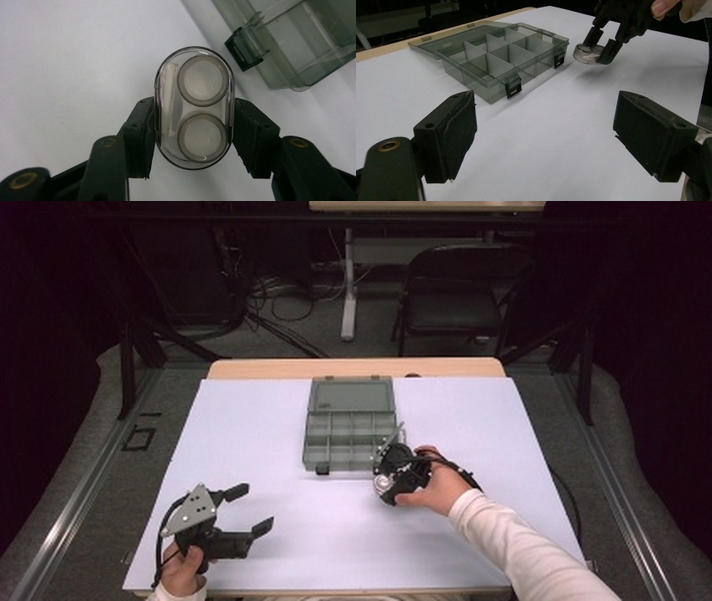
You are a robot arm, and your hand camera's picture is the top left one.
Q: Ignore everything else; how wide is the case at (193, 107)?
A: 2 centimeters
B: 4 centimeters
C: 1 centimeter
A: B
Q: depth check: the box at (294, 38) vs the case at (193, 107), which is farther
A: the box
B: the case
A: A
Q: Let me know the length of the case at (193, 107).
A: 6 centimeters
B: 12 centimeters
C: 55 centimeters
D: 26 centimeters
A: A
